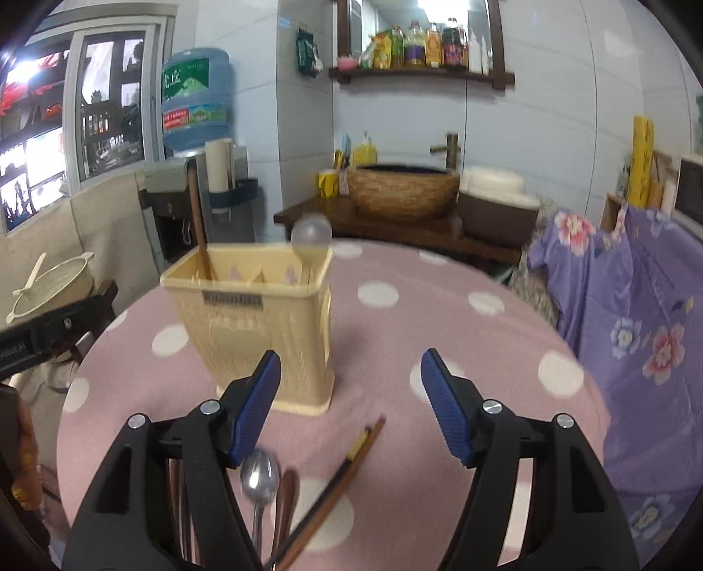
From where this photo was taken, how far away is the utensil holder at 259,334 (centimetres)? approx. 19.8 cm
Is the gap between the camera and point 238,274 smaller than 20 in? yes
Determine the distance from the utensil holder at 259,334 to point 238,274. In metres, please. approx. 0.082 m
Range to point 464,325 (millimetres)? approx. 372 mm
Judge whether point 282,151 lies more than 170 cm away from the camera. no
